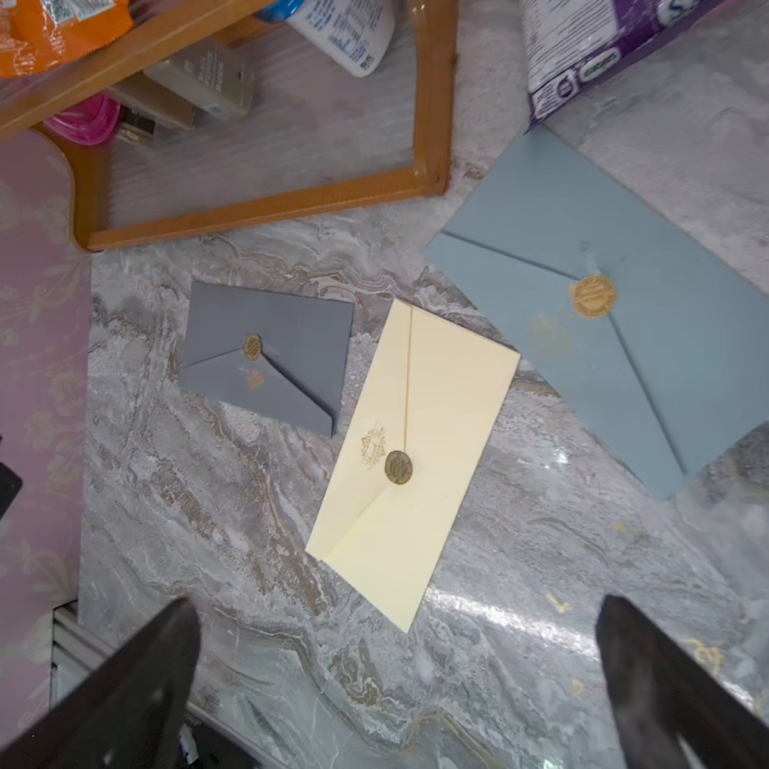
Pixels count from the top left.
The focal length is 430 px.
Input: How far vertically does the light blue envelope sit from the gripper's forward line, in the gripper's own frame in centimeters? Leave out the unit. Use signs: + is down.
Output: -0.3
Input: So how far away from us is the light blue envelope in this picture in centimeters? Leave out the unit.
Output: 26.3
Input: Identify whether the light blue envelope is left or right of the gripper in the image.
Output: right
